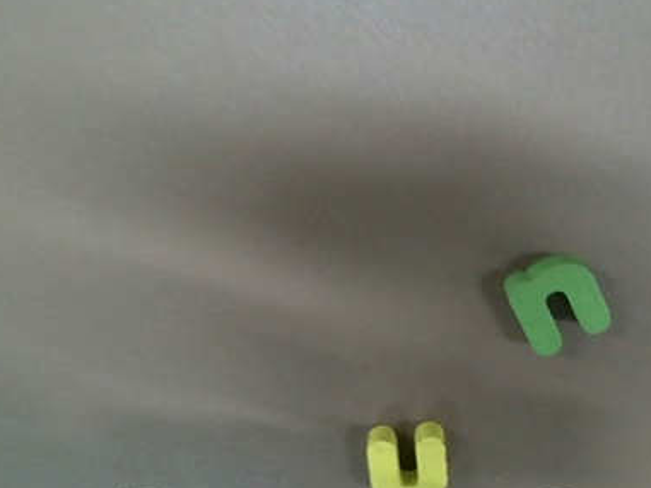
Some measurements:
- Which of these two is further from the camera: the point at x=542, y=67, the point at x=547, y=360? Tell me briefly.
- That would be the point at x=547, y=360.
- Which of these two is further from the camera: the point at x=74, y=81, the point at x=171, y=401? Tell me briefly.
- That would be the point at x=171, y=401.
- I need the actual distance from the point at x=484, y=410 to the point at x=171, y=401, not the on-screen one. Measure in cm. Roughly is fine. Tell me briefly.
- My estimate is 9 cm.
- Guess how far the point at x=484, y=410 is from the lens. Measure in cm. Roughly is fine. Tell me briefly.
- 19 cm or so.
